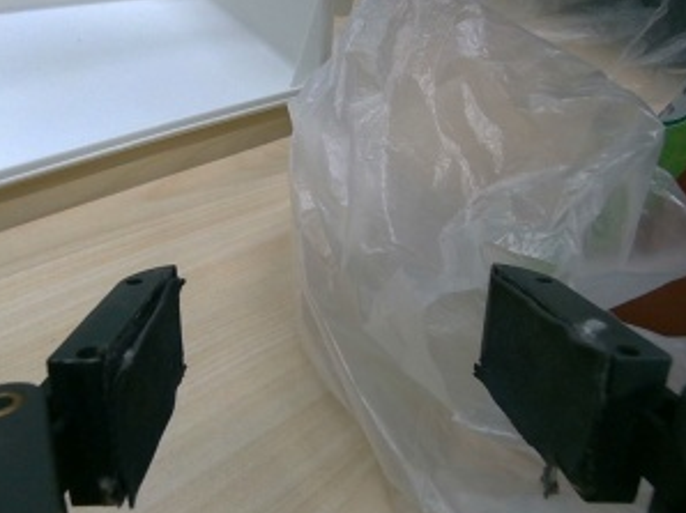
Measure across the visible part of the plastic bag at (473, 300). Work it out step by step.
Actual size ~ 15.2 cm
Opposite edges: (398, 494), (570, 55)
Apparent size = sqrt((570 - 398)**2 + (494 - 55)**2) = 471 px
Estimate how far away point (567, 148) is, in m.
0.135
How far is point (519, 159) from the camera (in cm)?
14.0
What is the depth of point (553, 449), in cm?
7.9
